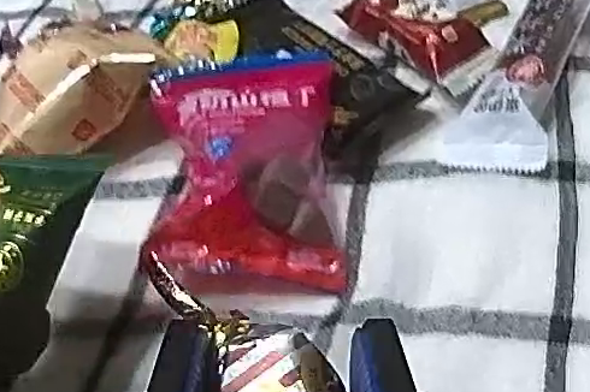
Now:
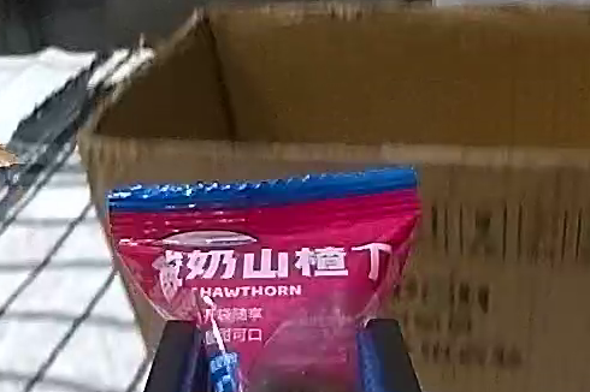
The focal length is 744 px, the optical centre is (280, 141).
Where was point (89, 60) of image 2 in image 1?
out of view
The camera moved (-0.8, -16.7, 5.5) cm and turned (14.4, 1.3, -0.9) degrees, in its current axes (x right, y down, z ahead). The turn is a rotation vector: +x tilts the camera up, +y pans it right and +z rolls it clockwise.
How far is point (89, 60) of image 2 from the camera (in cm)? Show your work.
Same point in image 1: out of view, so can't triangulate
Depth by eye ~ 81.6 cm
